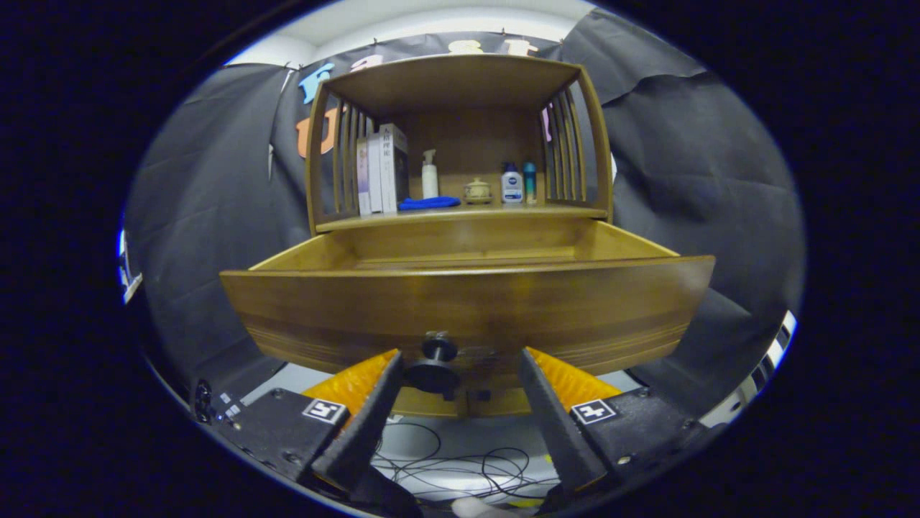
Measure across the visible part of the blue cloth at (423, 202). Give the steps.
Physical span ≈ 15.5 cm
Edge pixels: (398, 204), (459, 200)
Span in the image = √((459 - 398)² + (204 - 200)²) = 61 px
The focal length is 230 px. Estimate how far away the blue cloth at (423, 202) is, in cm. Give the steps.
Depth = focal length · physical span / span in the image = 230 · 15.5 / 61 = 58.4 cm
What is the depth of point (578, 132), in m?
0.382
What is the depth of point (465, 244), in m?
0.465
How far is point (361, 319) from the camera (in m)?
0.160
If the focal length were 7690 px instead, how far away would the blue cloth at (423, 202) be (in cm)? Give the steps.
Depth = focal length · physical span / span in the image = 7690 · 15.5 / 61 = 1954.0 cm
